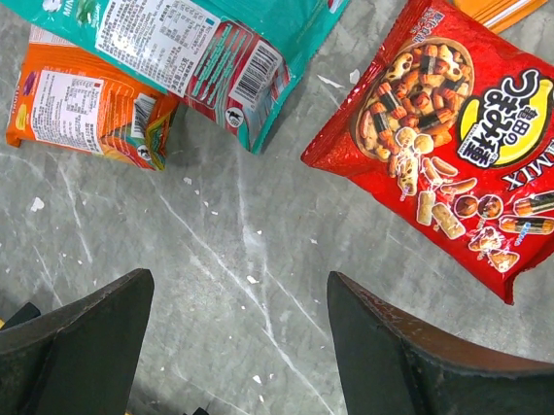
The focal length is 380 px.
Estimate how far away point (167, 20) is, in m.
0.213
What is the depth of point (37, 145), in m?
0.306
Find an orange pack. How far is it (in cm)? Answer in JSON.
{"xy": [90, 111], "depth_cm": 23.9}
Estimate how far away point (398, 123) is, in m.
0.200
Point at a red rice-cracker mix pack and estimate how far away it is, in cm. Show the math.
Position in the image: (449, 136)
Edges: (414, 225), (532, 55)
Span in the image = √((532 - 414)² + (225 - 55)²) = 207 px
True span ≈ 10.4 cm
Distance = focal length · true span / span in the image = 380 · 10.4 / 207 = 19.1 cm
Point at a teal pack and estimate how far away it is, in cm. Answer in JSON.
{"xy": [197, 50], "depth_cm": 21.6}
